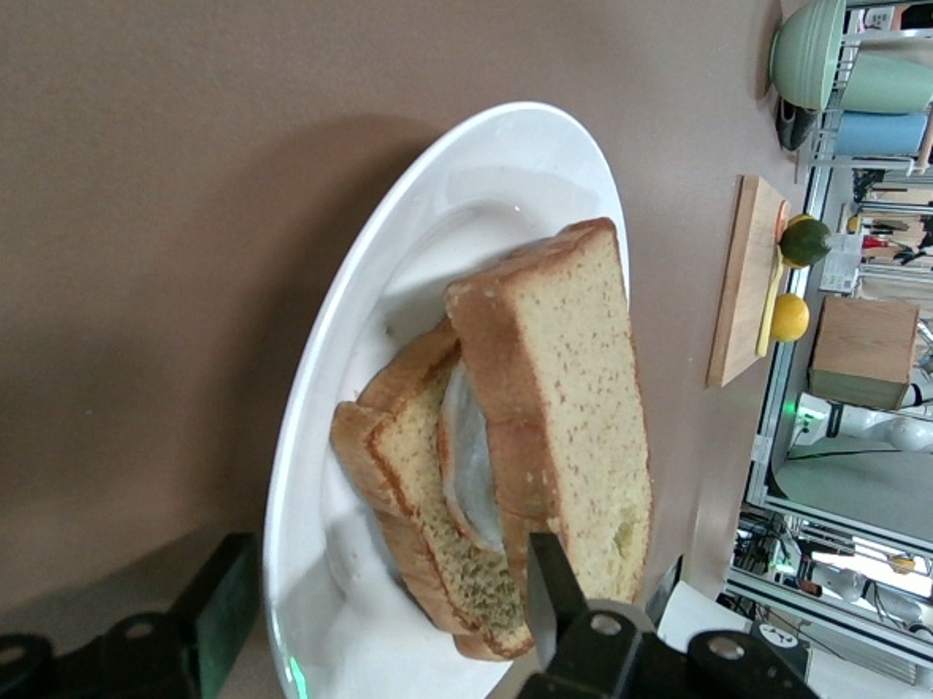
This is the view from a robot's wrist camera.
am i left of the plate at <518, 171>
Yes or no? yes
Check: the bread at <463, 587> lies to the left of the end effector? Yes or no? no
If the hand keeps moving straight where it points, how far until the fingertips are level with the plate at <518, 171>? 5.2 cm
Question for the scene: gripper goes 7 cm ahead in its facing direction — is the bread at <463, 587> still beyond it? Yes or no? no
